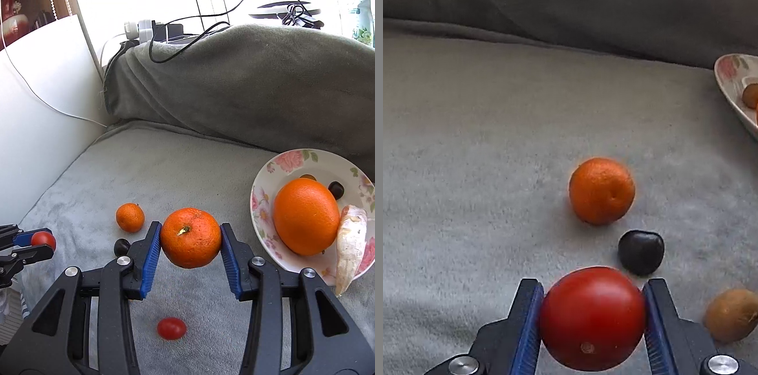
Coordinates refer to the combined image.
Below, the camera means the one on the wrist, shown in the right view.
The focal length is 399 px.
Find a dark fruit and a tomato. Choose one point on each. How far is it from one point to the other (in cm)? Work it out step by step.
Dark fruit: at (641, 251), depth ~ 20.1 cm
Tomato: at (593, 318), depth ~ 9.8 cm
Offset across the image ~ 2.5 cm
Depth offset = 20.1 - 9.8 = 10.3 cm
Distance = sqrt(offset across the image**2 + depth offset**2) = sqrt(2.5**2 + 10.3**2) = 10.6 cm
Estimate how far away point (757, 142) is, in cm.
32.9
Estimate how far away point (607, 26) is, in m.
0.357
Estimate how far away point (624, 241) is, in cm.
20.6
